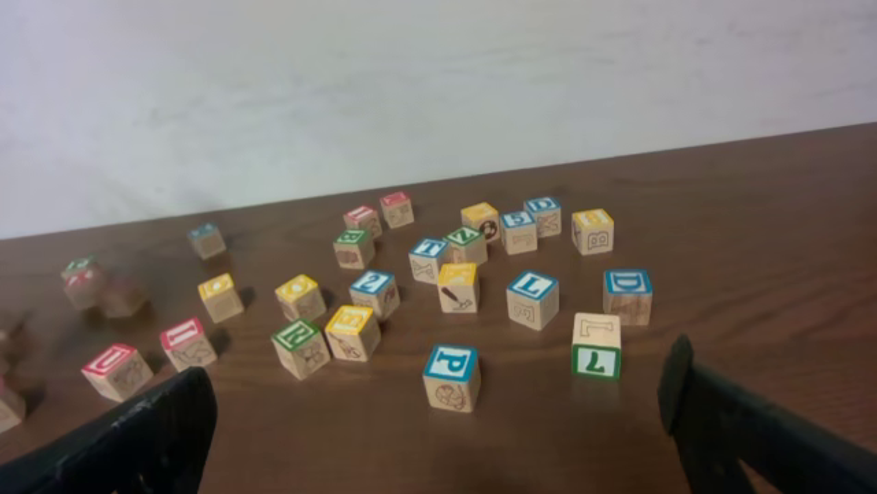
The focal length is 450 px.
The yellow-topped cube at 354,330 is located two hundred forty-six millimetres from the end effector's fingertips.
